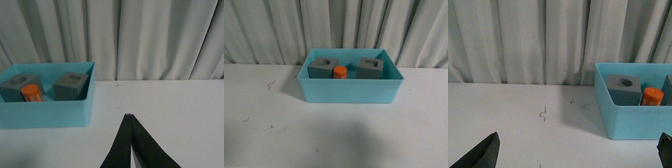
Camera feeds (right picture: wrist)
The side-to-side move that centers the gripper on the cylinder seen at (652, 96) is 23 centimeters right.
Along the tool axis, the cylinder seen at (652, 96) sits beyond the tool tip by 34 centimeters.
